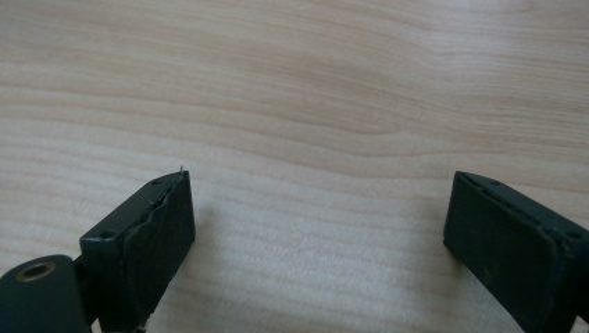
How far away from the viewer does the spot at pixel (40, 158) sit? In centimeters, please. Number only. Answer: 11.4
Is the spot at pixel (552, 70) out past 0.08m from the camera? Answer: yep
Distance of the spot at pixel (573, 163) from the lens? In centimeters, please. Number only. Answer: 11.3
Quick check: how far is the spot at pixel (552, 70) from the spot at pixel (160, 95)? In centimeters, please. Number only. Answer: 17.1
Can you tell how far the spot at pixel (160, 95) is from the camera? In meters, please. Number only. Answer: 0.127
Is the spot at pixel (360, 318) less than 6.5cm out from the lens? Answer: nope
